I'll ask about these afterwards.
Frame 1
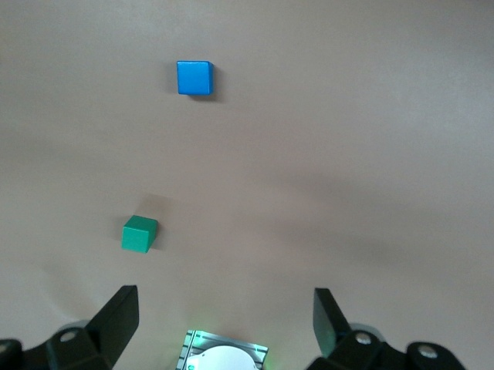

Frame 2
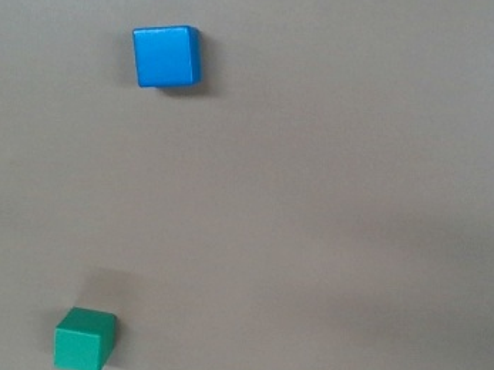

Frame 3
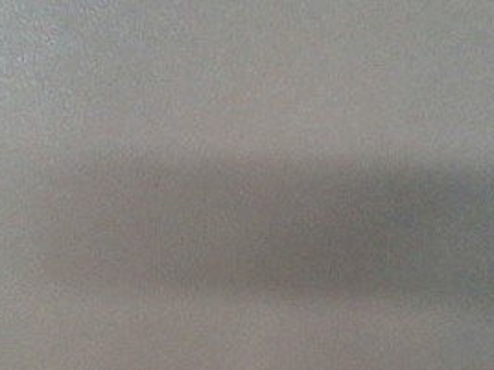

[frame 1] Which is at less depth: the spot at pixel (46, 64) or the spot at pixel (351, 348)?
The spot at pixel (351, 348)
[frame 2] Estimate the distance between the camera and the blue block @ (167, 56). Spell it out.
Nineteen inches
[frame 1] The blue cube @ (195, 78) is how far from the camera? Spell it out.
Eighteen inches
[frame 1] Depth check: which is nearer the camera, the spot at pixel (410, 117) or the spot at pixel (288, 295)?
The spot at pixel (410, 117)
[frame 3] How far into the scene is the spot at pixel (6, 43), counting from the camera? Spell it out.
Six inches
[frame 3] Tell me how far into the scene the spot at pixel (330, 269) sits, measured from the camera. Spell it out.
Seven inches
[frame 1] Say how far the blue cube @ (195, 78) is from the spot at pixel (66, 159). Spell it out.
Twelve inches
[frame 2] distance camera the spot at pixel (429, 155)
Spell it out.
Twenty-one inches
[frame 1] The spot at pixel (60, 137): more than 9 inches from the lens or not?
Yes
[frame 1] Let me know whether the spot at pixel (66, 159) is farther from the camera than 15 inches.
Yes
